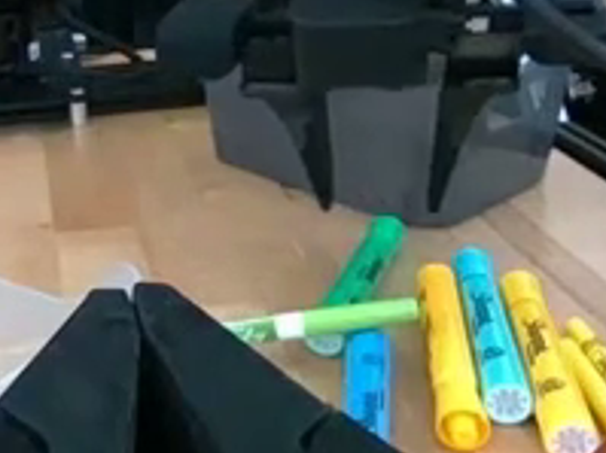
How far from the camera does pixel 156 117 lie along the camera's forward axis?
0.745m

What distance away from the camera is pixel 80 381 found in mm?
79

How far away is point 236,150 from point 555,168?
0.651 feet

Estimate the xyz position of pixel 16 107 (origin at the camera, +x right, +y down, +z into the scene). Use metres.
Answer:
(-0.213, -0.089, 0.716)

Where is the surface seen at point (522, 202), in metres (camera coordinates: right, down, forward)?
(0.121, -0.015, 0.624)

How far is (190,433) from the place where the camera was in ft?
0.259

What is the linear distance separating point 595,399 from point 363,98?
216 millimetres

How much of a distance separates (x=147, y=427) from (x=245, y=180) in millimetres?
552

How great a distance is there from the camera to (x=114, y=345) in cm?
8.8

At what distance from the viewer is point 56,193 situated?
61.3cm

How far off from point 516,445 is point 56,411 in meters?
0.357

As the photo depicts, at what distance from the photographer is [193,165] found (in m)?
0.664

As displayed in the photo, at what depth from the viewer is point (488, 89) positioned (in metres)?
0.448

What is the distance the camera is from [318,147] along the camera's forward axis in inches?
19.18

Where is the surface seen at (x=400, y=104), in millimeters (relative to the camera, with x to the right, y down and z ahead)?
(49, -66, 560)

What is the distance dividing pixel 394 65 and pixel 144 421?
1.036 feet

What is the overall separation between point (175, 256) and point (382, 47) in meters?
0.202

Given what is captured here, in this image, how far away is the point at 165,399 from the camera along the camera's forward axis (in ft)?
0.280
